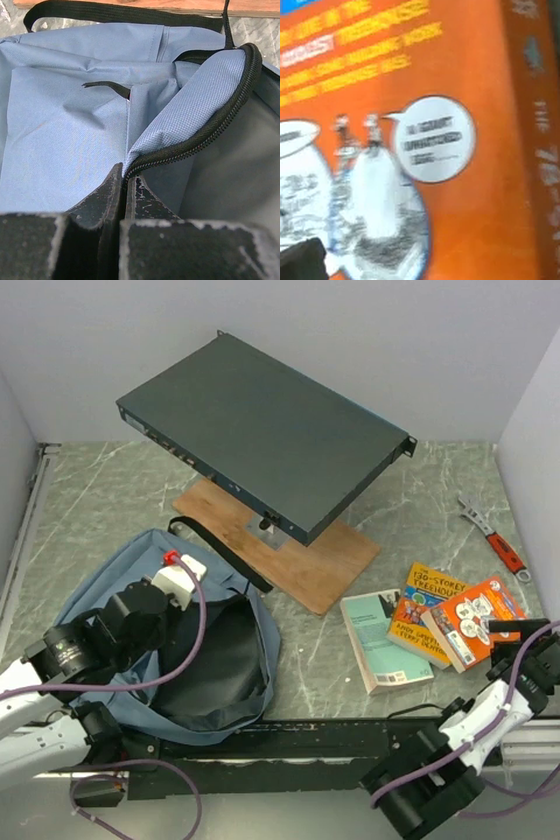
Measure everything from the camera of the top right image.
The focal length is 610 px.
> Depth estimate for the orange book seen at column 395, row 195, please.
164 mm
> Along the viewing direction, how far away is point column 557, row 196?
144 mm
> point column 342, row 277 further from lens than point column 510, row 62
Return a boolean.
true
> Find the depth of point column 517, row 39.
143 mm
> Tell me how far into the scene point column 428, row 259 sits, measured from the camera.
157 mm
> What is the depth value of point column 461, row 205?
149 mm
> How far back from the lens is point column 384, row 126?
166 mm
